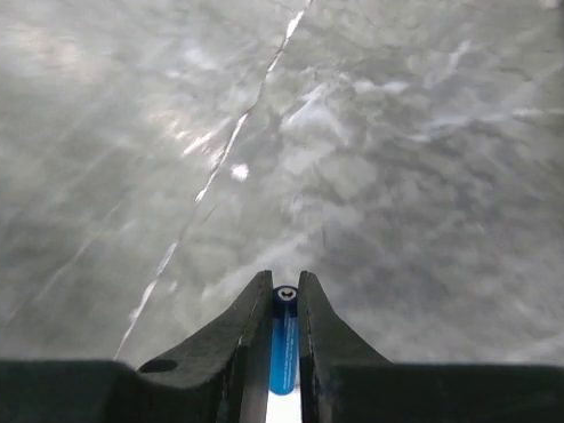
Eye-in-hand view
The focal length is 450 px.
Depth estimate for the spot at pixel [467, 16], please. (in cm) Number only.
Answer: 14.9
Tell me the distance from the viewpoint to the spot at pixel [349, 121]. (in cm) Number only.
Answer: 16.6
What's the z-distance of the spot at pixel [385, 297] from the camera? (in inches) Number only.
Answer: 7.5
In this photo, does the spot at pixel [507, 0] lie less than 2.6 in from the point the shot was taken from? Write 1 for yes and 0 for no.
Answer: 0
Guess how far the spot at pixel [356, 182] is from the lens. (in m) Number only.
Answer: 0.173
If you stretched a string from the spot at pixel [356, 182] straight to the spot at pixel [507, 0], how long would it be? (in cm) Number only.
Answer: 7.9
